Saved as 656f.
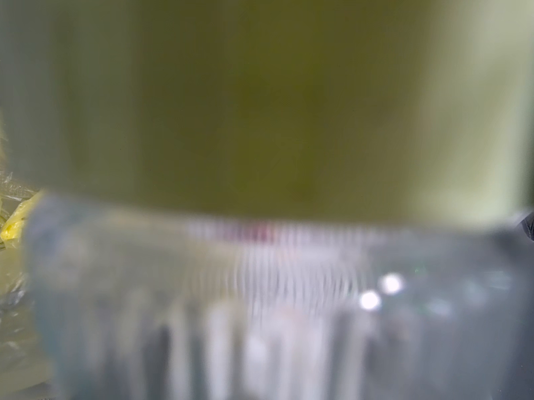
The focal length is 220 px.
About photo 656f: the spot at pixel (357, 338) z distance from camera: 10.5 centimeters
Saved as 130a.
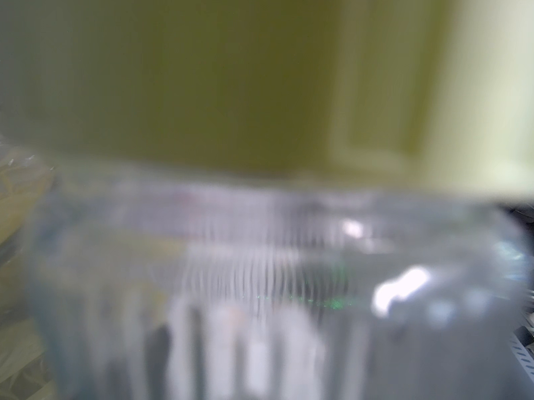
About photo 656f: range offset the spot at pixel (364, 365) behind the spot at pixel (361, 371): 3.6 centimeters
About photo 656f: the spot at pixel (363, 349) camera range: 10.4 centimeters
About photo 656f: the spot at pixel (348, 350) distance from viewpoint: 10.0 centimeters
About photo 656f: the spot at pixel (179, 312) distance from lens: 9.3 centimeters
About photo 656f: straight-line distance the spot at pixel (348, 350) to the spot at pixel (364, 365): 1.2 centimeters
